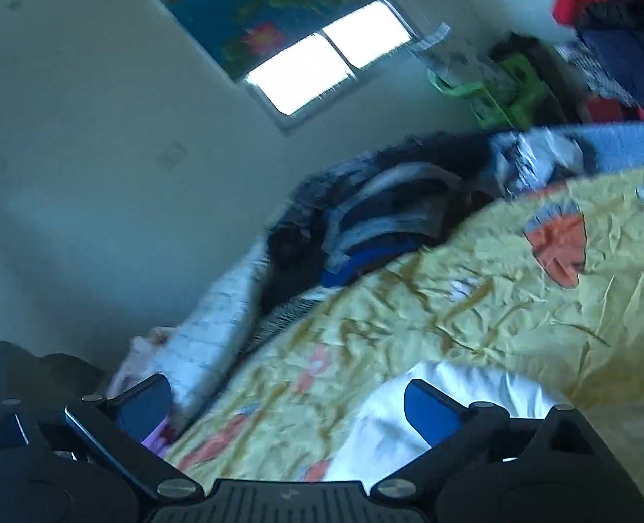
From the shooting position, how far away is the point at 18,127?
1.643m

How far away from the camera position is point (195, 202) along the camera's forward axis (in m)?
1.987

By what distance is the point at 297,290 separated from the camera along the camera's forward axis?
36.50 inches

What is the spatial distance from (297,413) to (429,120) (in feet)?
6.901

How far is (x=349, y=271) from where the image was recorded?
73.2 cm

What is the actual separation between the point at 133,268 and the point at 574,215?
6.912 ft

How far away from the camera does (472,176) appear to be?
0.813 metres

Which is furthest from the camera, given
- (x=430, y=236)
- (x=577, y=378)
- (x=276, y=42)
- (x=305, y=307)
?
(x=276, y=42)

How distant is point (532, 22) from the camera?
1.742 m

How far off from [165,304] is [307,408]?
5.933ft

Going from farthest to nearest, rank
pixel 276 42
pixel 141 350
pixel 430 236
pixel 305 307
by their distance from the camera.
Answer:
1. pixel 276 42
2. pixel 141 350
3. pixel 305 307
4. pixel 430 236

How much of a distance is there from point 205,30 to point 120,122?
72.4cm

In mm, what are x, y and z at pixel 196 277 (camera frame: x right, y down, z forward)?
(-713, 83, 2057)

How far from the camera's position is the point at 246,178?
2022 mm

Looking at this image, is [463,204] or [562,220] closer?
[562,220]

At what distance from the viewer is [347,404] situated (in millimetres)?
444

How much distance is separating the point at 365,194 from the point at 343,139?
148.0 centimetres

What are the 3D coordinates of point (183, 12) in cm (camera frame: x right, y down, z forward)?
(-76.6, -149.1, 173.8)

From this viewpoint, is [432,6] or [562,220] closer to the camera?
[562,220]

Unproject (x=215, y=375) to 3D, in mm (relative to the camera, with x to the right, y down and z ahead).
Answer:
(-250, 268, 834)

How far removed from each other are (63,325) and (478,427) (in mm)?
2499

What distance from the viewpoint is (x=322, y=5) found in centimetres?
189.1
